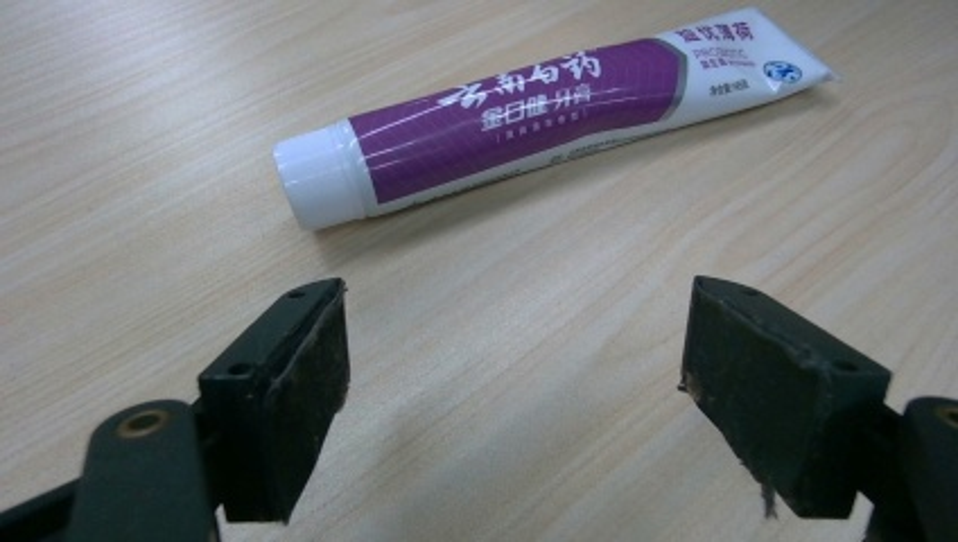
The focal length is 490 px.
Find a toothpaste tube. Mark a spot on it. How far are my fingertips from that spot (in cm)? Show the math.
Where the fingertips would meet: pixel (520, 303), depth: about 11.4 cm
Toothpaste tube: pixel (556, 109), depth: about 14.9 cm
Ahead = object depth - fingertip depth = 14.9 - 11.4 = 3.5 cm
Right of the fingertips: about 1.4 cm
Down from the fingertips: about -5.7 cm
Straight-line distance = sqrt(ahead^2 + right^2 + down^2) = sqrt(3.5^2 + 1.4^2 + (-5.7)^2) = 6.8 cm
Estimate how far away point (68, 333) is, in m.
0.14
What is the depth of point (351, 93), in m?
0.19
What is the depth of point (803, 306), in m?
0.14
